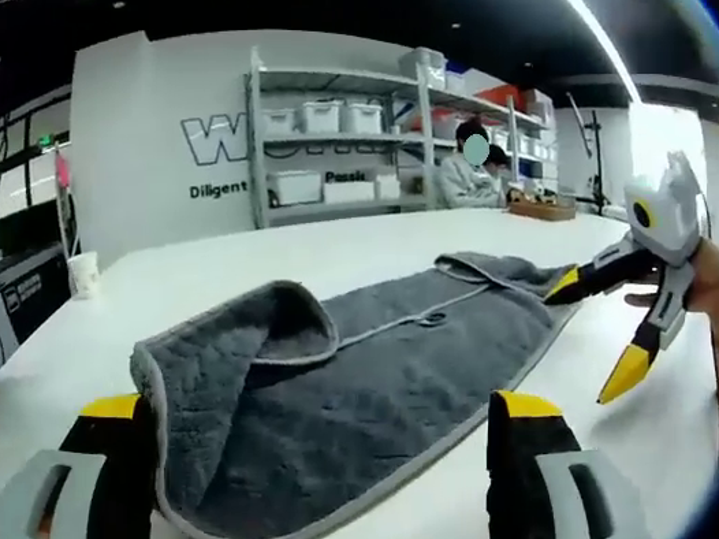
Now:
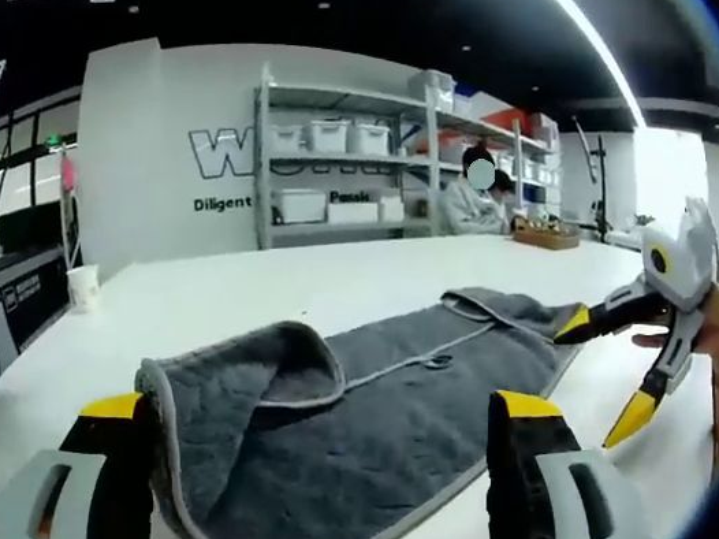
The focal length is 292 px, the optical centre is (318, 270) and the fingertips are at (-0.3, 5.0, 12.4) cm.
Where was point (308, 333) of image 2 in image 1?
[300, 291]
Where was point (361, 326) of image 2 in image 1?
[356, 289]
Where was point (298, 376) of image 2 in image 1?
[292, 338]
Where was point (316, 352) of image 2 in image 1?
[309, 311]
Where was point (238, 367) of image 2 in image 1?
[233, 332]
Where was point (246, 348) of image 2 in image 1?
[239, 311]
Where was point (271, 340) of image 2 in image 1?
[262, 301]
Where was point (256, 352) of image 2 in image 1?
[249, 315]
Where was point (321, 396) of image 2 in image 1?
[314, 353]
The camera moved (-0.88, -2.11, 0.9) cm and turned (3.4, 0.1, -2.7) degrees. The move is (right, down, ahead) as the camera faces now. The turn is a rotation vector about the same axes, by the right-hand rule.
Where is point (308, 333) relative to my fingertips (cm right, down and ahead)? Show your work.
Match in image 1: (300, 291)
Lens distortion: small
Corrected for the turn = (300, 291) rotated by (-3.4, -0.1, 2.7) degrees = (298, 308)
Parallax in y = 308 − 333 = -25 px
Pixels from centre = 308 − 270 = 38 px
Depth = (focal length × move down − pixels from centre × move ahead) / parallax = (292 × (-2.11) − 38 × 0.9) / (-25) = (-616.12 − 34.2) / (-25) = -650.32 / (-25) = 26.0 cm
Right of the camera = (x − centre x) × depth / focal length = (308 − 318) × 26.0 / 292 = -0.9 cm
Down from the camera = (y − centre y) × depth / focal length = (333 − 270) × 26.0 / 292 = 5.6 cm
From the fingertips = (right, down, depth) − fingertips = (-0.9, 5.6, 26.0) − (-0.3, 5.0, 12.4) = (-0.6, 0.6, 13.6) cm
Is that point where the fingertips would close? no
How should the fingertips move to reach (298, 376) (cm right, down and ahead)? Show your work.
Match in image 1: (292, 338)
Lens distortion: too large to triangulate
Estimated depth ≈ 25.3 cm
Right of the camera ≈ -1.8 cm
Down from the camera ≈ 9.7 cm
From the fingertips = (right, down, depth) − fingertips = (-1.8, 9.7, 25.3) − (-0.3, 5.0, 12.4) = (-1.5, 4.7, 12.9) cm
Is that point where the fingertips would close? no
